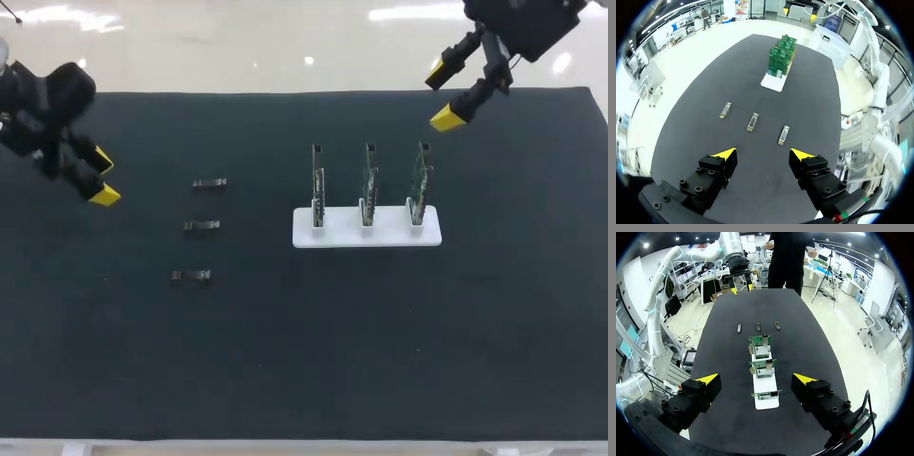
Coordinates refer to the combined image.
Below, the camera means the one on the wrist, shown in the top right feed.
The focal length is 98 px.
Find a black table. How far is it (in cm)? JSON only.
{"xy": [709, 140], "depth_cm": 25.4}
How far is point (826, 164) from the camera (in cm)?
6.2
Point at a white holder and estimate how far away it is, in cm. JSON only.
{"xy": [774, 83], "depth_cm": 36.5}
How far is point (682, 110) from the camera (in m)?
0.284
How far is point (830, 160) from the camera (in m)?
0.249
